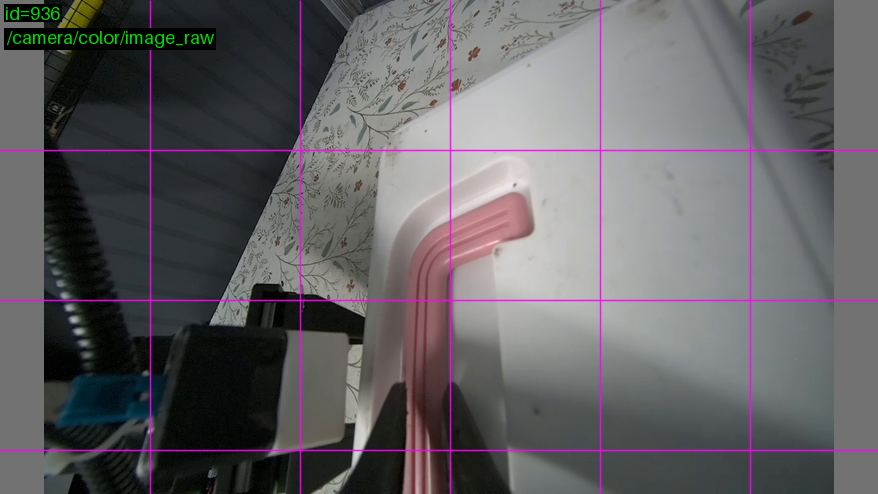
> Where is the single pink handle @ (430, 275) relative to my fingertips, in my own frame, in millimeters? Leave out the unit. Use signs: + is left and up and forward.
-3, +26, +33
